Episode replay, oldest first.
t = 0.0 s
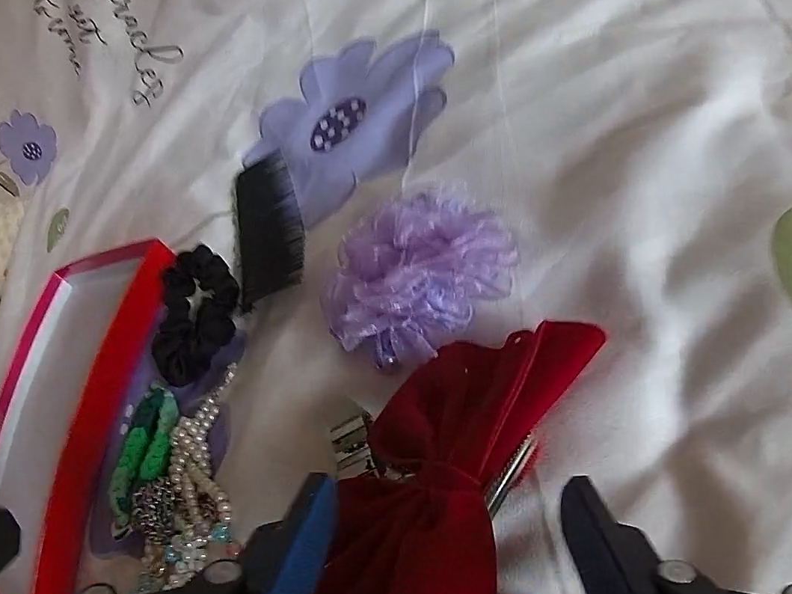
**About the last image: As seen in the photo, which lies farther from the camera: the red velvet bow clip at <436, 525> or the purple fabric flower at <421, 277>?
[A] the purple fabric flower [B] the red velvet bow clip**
[A]

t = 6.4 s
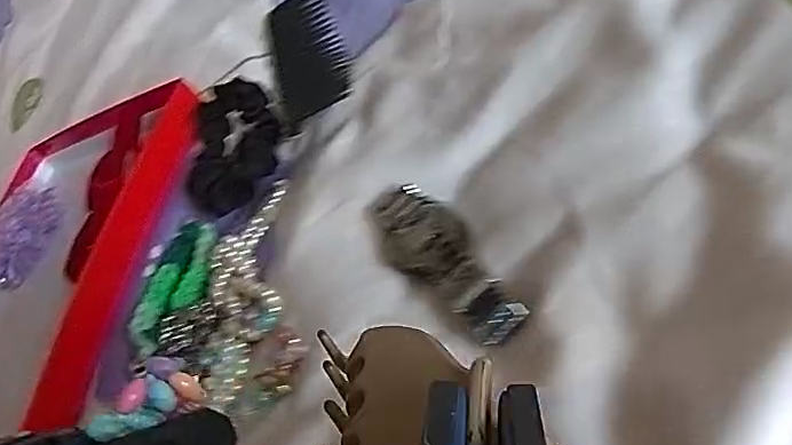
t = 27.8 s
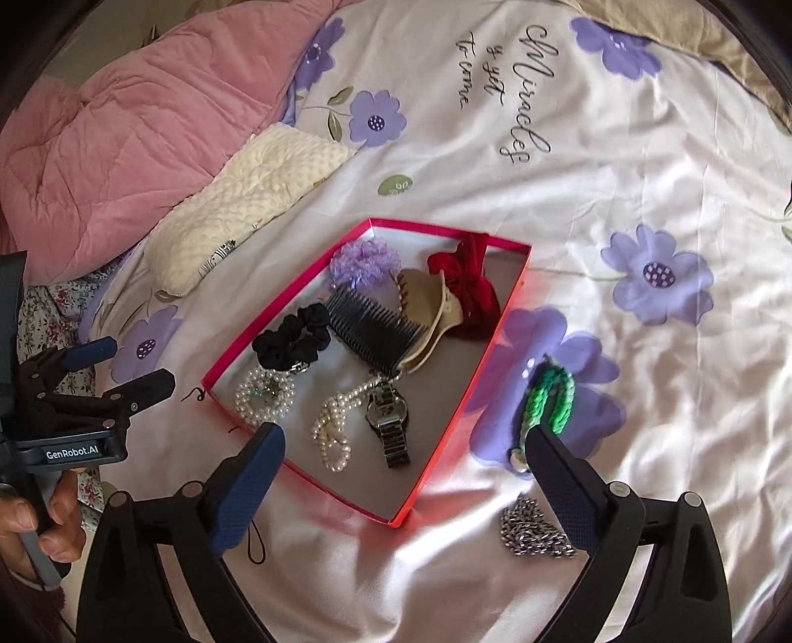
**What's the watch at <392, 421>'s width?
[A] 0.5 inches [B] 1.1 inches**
[B]

